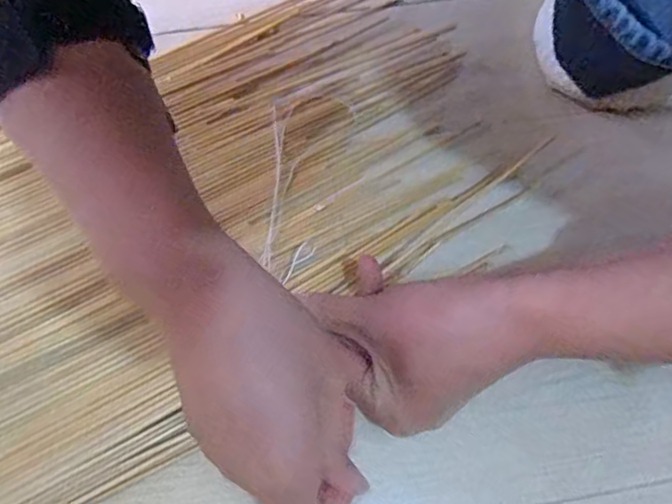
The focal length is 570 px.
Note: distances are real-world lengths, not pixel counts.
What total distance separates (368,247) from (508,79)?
0.173 meters

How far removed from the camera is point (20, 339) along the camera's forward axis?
31.5 cm

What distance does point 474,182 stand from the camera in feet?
1.281

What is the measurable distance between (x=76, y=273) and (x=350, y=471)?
199 mm

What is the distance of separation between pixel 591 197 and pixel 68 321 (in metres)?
0.339

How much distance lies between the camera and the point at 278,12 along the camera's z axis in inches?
16.42

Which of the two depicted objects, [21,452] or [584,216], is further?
[584,216]

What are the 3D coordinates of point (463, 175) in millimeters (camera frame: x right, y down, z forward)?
(83, -52, 392)

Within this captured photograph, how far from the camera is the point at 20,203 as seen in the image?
0.345m

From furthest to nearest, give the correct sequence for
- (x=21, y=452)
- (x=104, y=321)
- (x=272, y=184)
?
(x=272, y=184), (x=104, y=321), (x=21, y=452)

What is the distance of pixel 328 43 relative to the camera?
1.354 feet

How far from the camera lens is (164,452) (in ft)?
0.982

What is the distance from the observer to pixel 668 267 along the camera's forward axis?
241 mm

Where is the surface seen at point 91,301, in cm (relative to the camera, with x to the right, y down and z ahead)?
(-14.8, 3.0, 32.6)

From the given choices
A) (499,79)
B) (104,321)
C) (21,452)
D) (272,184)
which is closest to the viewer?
(21,452)

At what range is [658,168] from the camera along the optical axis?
0.404m

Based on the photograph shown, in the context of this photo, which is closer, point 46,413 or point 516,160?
point 46,413

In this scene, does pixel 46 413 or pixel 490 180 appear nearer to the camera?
pixel 46 413

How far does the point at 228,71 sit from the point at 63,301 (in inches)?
7.56

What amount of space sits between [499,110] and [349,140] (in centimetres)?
11.0

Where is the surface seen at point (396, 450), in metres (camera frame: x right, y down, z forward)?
(0.032, 0.110, 0.322)

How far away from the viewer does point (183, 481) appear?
299 millimetres

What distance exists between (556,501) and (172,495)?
20.6cm
